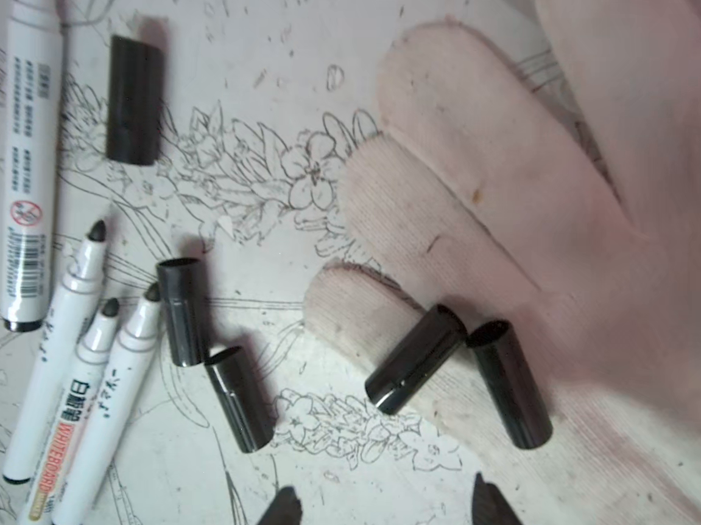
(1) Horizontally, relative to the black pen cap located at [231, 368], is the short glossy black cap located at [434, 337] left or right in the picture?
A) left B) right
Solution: B)
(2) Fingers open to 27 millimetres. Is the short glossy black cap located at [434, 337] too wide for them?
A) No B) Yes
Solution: A)
